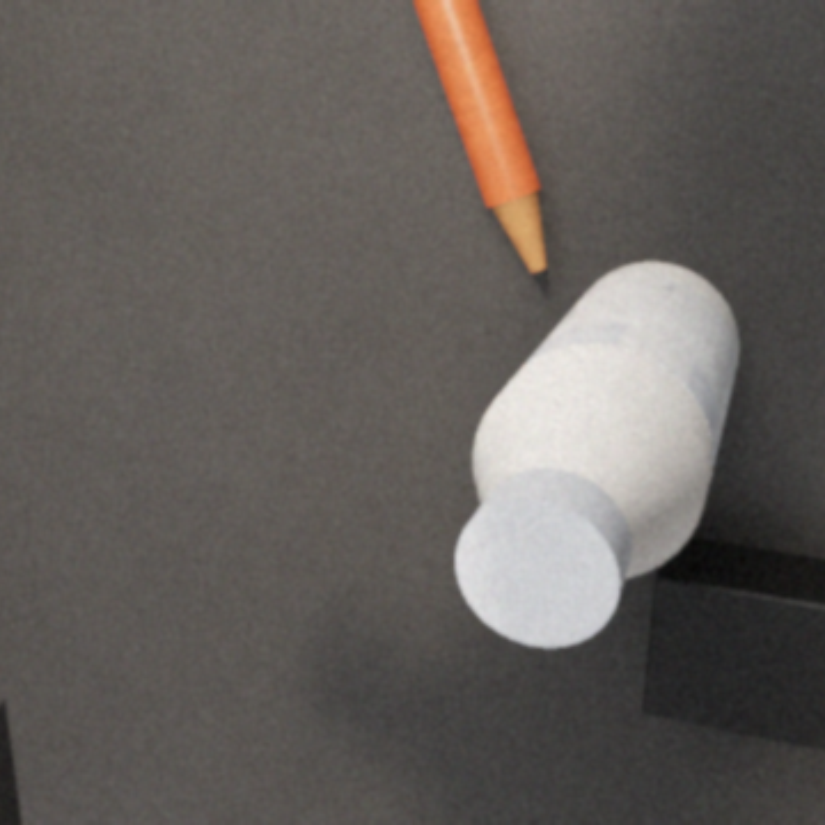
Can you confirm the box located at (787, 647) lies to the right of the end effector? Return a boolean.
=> true
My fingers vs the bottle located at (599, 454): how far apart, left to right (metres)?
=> right 0.023 metres
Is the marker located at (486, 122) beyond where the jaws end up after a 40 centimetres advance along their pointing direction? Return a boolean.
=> false
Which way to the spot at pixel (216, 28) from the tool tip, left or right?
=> left
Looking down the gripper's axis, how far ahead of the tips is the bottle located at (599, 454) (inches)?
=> roughly 3.5 inches
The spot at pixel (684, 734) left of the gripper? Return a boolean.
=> false
